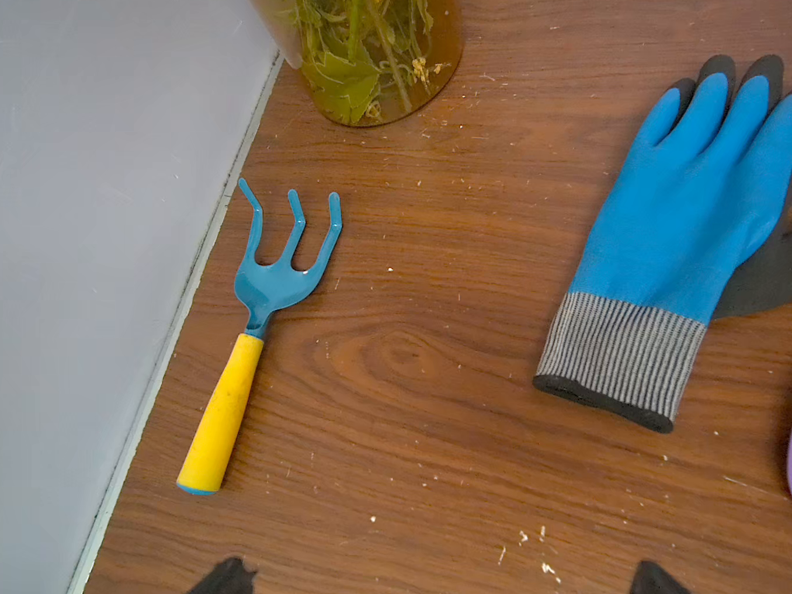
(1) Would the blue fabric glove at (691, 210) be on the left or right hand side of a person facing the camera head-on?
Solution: left
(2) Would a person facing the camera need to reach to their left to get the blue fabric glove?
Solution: yes
